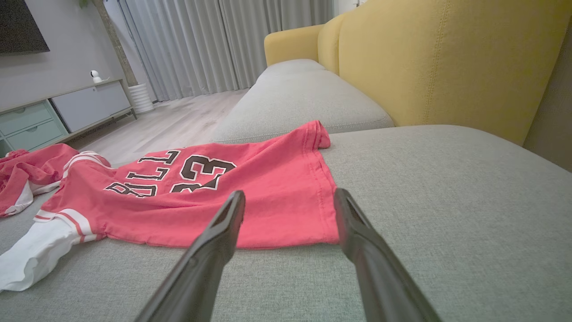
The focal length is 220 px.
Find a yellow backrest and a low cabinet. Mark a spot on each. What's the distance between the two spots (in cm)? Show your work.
Yellow backrest: pixel (447, 57), depth ≈ 46.3 cm
Low cabinet: pixel (67, 108), depth ≈ 187.3 cm
Difference across the image ≈ 232.4 cm
Depth difference = 187.3 - 46.3 = 141.0 cm
Total distance = √(difference across the image² + depth difference²) = √(232.4² + 141.0²) = 271.8 cm
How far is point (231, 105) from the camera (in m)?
2.626
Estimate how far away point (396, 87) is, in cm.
62.4
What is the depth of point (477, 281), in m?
0.161
